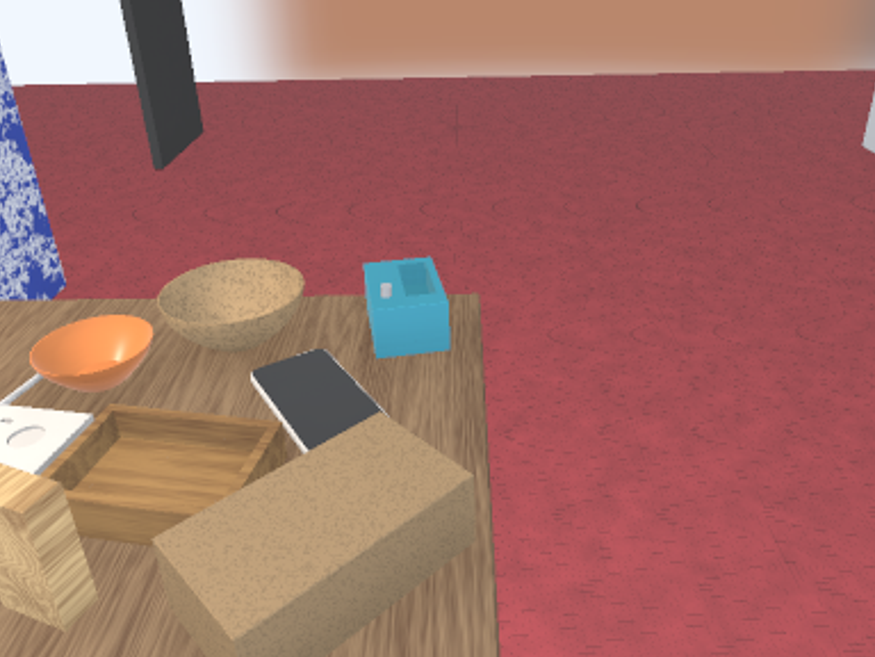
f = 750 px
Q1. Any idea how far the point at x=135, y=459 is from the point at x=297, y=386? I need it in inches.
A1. about 5.6 inches

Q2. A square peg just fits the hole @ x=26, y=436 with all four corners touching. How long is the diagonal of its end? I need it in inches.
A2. about 1.1 inches

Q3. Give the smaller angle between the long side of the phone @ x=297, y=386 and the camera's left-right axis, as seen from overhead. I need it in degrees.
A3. about 58°

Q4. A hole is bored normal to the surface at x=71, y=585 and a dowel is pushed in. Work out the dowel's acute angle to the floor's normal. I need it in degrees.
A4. about 90°

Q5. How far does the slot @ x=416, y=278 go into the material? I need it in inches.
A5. about 1.0 inches

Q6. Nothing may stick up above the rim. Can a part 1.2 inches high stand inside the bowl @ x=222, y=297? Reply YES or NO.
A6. YES

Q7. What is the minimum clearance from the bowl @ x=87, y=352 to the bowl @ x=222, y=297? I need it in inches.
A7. about 0.5 inches

